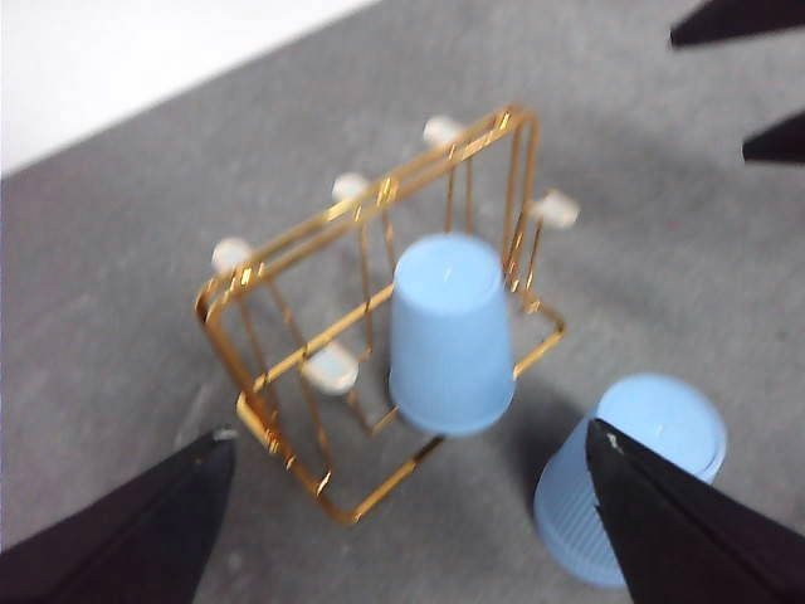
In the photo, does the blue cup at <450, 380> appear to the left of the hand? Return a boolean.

False

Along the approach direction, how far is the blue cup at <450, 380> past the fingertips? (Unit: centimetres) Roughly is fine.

17 cm.

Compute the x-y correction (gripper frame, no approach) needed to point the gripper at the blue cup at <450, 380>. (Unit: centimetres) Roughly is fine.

Right: 2 cm, down: 8 cm.

